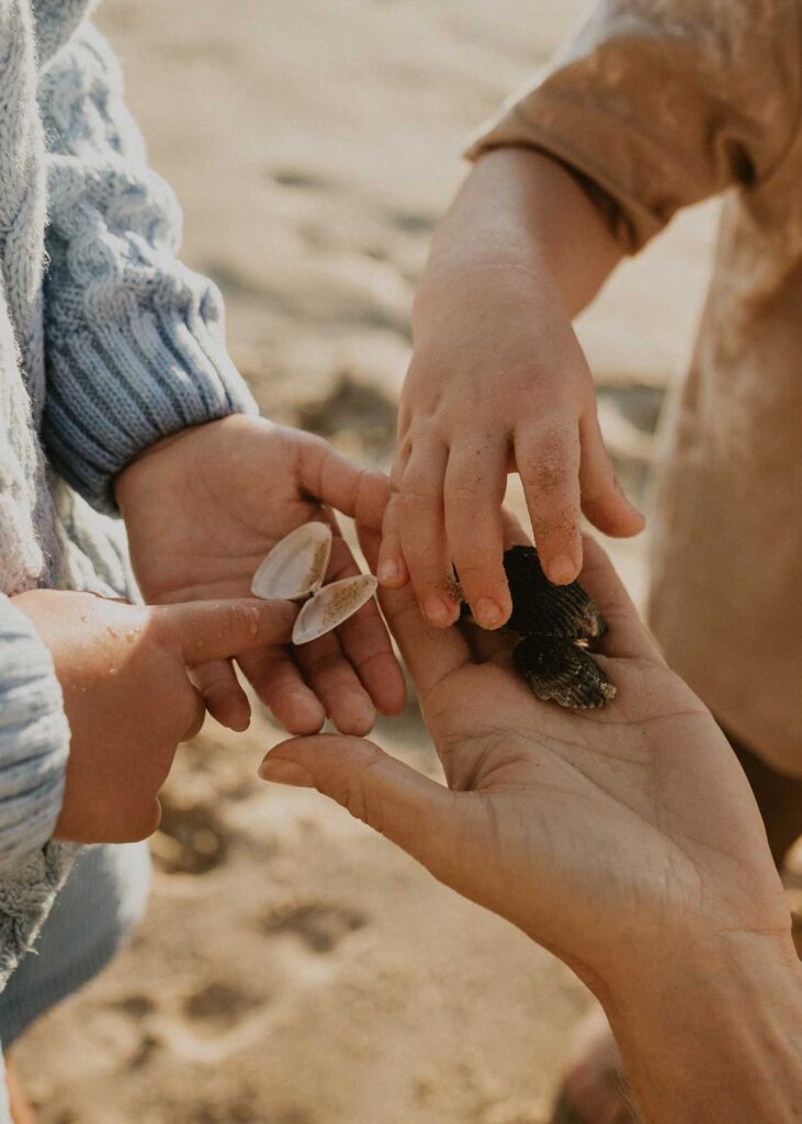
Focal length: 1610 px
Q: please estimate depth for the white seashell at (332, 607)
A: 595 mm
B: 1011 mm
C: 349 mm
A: A
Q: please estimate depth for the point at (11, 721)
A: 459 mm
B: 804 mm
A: A
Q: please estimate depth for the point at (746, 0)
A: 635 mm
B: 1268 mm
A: A
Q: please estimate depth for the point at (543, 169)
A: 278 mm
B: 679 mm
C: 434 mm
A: B
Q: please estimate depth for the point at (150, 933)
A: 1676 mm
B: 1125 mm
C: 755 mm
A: C
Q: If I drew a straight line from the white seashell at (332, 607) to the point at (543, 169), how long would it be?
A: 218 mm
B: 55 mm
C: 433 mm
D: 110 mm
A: A
